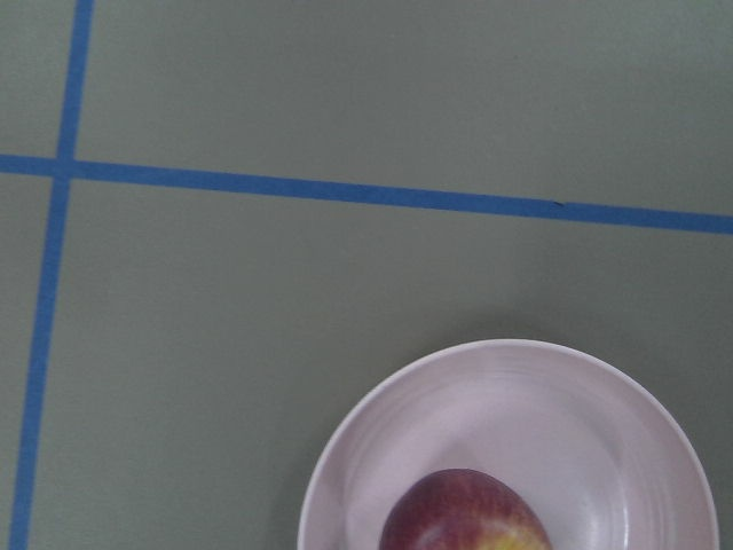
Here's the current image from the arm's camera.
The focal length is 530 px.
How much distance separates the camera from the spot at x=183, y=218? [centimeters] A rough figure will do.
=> around 29 cm
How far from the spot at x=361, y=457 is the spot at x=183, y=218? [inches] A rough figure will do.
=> around 6 in
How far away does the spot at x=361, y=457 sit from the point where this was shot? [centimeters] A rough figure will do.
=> around 27 cm
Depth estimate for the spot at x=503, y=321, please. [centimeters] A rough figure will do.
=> around 28 cm
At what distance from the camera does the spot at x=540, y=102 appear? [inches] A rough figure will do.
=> around 11 in
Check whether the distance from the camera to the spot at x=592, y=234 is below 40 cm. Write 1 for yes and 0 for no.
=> 1
